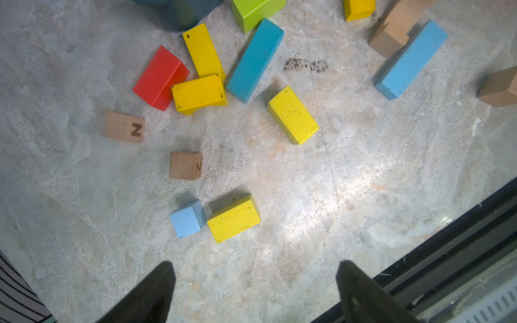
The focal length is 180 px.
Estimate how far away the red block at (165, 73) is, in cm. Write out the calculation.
Physical span ≈ 5.8 cm
Edge pixels: (147, 102), (176, 57)
Span in pixels = √((176 − 147)² + (102 − 57)²) = 54 px
Distance from the camera = focal length × physical span ÷ span in pixels = 180 × 5.8 ÷ 54 = 19.3 cm
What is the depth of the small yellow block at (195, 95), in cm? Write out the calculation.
Physical span ≈ 5.8 cm
Edge pixels: (174, 101), (224, 88)
Span in pixels = √((224 − 174)² + (101 − 88)²) = 52 px
Distance from the camera = focal length × physical span ÷ span in pixels = 180 × 5.8 ÷ 52 = 20.1 cm
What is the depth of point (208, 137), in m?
0.236
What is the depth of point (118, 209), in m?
0.244
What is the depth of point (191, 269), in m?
0.248
